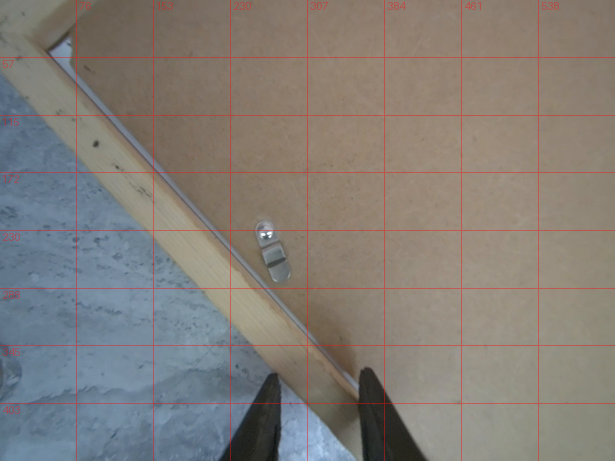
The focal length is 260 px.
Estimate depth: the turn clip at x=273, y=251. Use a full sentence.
In this image, the depth of the turn clip at x=273, y=251 is roughly 0.111 m.

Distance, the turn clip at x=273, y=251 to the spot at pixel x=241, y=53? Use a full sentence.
The actual distance between the turn clip at x=273, y=251 and the spot at pixel x=241, y=53 is close to 0.081 m.

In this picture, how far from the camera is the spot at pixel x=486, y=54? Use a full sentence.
In camera coordinates, the spot at pixel x=486, y=54 has a depth of 0.114 m.

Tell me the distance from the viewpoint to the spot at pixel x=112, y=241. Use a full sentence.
The picture puts the spot at pixel x=112, y=241 at a depth of 0.112 m.

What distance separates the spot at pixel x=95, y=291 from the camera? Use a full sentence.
The camera depth at the spot at pixel x=95, y=291 is 0.111 m.

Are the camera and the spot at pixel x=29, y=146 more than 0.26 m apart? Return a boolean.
False

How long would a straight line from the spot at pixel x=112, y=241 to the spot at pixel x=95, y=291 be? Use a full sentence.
The direct distance between the spot at pixel x=112, y=241 and the spot at pixel x=95, y=291 works out to 0.020 m.

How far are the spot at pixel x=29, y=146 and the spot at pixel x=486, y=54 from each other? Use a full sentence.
distance from the spot at pixel x=29, y=146 to the spot at pixel x=486, y=54 is roughly 0.200 m

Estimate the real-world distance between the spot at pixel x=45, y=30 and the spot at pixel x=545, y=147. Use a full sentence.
The straight-line distance between the spot at pixel x=45, y=30 and the spot at pixel x=545, y=147 is 0.214 m.

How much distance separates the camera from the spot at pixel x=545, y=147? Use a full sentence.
The estimated depth of the spot at pixel x=545, y=147 from the camera is 0.113 m.

